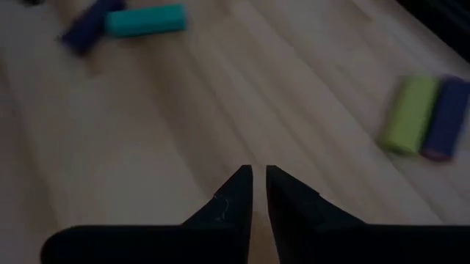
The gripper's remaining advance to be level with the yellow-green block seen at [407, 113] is 91 millimeters.
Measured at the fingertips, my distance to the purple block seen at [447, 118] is 183 millimeters.
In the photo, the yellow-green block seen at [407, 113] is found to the right of the gripper.
